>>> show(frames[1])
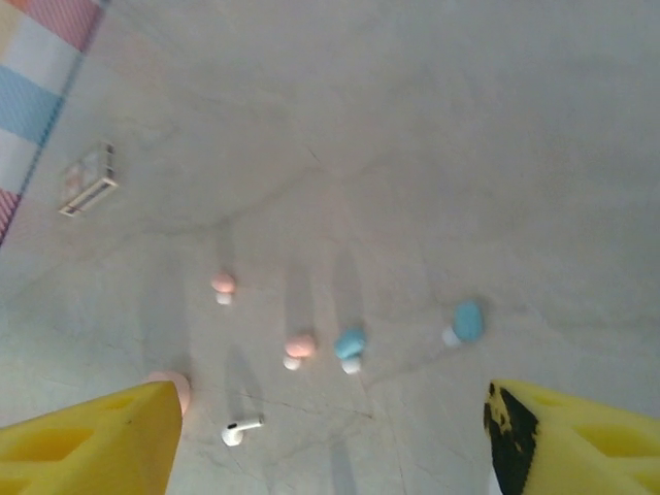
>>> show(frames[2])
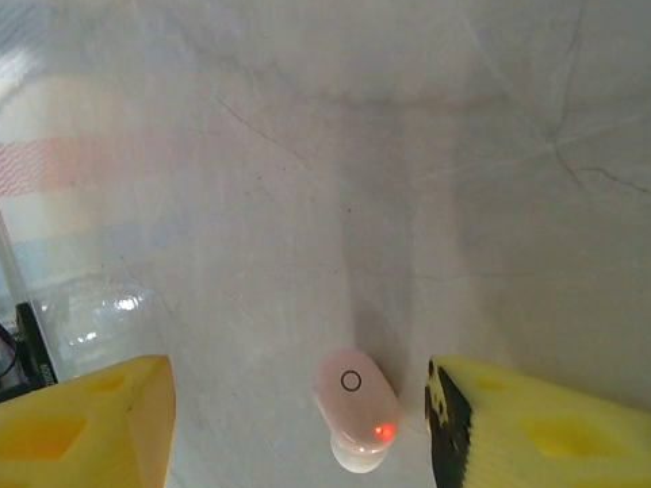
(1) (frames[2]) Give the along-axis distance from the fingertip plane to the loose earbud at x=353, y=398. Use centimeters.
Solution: 0.9 cm
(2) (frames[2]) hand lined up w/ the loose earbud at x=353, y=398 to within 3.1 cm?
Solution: Yes
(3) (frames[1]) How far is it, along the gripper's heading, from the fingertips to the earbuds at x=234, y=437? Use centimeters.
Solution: 12.8 cm
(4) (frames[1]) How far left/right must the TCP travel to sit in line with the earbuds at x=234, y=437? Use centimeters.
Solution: Left 6.6 cm
